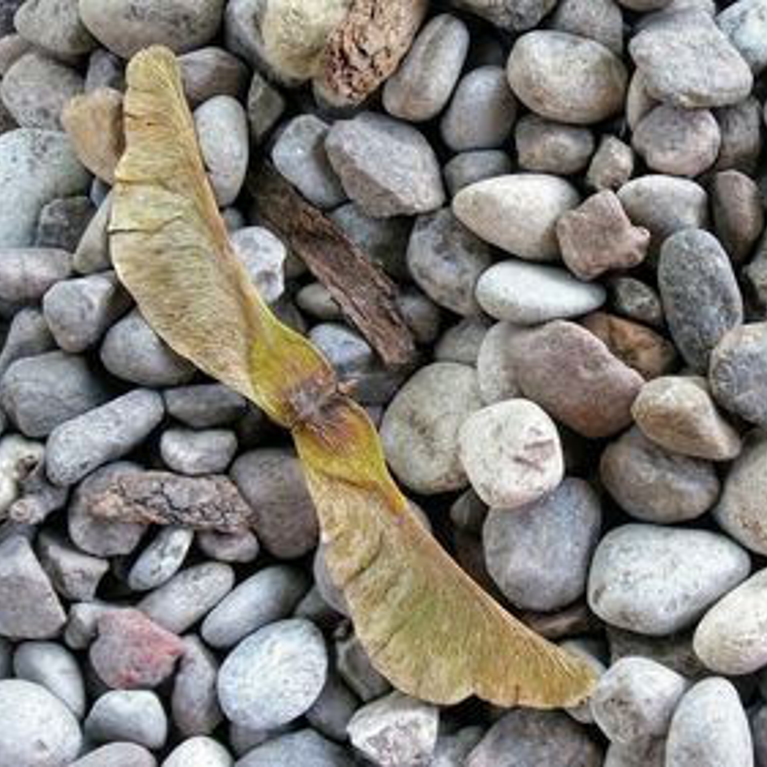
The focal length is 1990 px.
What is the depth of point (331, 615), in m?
0.211
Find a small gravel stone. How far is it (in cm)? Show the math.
Pixel: (661, 577)
Edges: (588, 588), (749, 563)
Size in the image = sqrt((749 - 588)^2 + (588 - 563)^2) = 163 px
Physical size: about 1.6 cm
Depth = focal length * physical size / size in the image = 1990 * 1.6 / 163 = 19.5 cm
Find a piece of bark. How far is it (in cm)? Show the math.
Pixel: (334, 266)
Edges: (255, 167), (416, 361)
Size in the image = sqrt((416 - 255)^2 + (361 - 167)^2) = 252 px
Physical size: about 2.7 cm
Depth = focal length * physical size / size in the image = 1990 * 2.7 / 252 = 21.3 cm
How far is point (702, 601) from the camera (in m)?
0.201
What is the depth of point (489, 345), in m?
0.210
